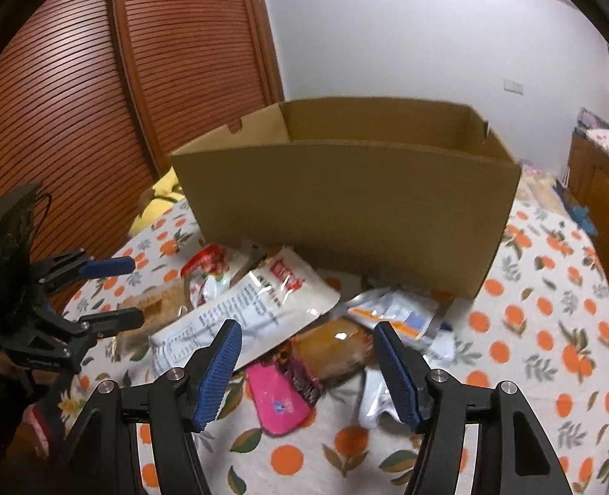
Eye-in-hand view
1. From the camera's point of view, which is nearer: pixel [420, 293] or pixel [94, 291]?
pixel [420, 293]
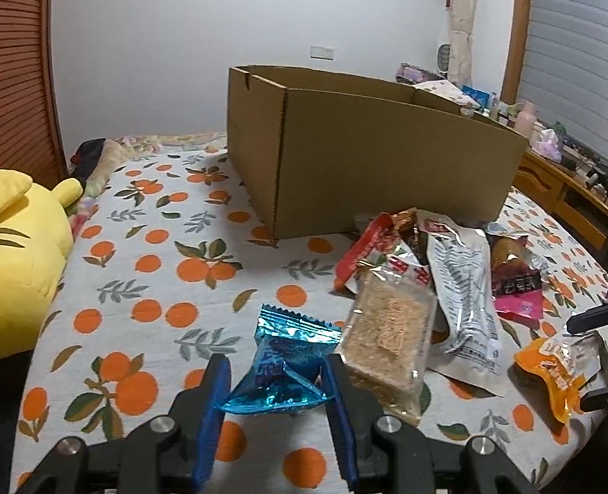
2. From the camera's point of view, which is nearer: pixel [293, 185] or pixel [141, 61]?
pixel [293, 185]
